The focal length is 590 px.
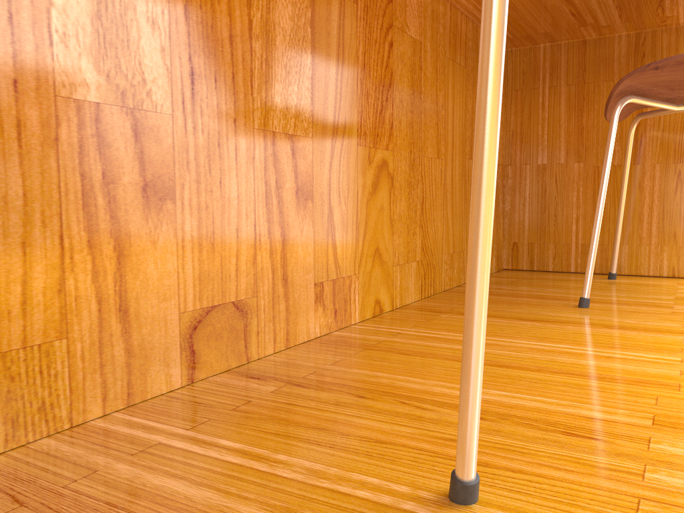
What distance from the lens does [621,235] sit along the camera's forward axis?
139cm

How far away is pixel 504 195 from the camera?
1.52 meters

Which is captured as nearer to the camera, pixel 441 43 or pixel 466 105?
pixel 441 43

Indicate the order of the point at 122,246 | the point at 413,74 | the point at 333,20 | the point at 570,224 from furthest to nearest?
the point at 570,224, the point at 413,74, the point at 333,20, the point at 122,246

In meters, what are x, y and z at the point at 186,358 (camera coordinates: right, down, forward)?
(-0.15, 0.10, 0.57)

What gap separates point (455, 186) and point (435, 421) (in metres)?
0.80

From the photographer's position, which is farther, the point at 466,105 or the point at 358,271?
the point at 466,105

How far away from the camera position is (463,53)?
3.99ft

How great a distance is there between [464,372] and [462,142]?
3.19 ft

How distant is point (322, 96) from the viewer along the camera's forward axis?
764mm

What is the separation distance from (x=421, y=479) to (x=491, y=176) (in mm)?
201

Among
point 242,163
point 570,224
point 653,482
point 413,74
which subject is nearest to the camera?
point 653,482

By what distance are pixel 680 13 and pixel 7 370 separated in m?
1.36

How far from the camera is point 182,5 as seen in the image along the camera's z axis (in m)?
0.55

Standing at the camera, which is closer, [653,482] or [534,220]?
[653,482]

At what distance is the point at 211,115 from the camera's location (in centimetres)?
59

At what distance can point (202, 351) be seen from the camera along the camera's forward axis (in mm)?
592

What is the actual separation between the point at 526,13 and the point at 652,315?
66cm

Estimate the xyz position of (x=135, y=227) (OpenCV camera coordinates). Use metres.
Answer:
(-0.18, -0.03, 0.51)

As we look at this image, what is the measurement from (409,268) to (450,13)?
51 centimetres

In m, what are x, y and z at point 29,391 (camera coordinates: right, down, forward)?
(-0.23, 0.10, 0.44)

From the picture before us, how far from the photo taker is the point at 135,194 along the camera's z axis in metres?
0.51

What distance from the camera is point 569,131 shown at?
4.69ft
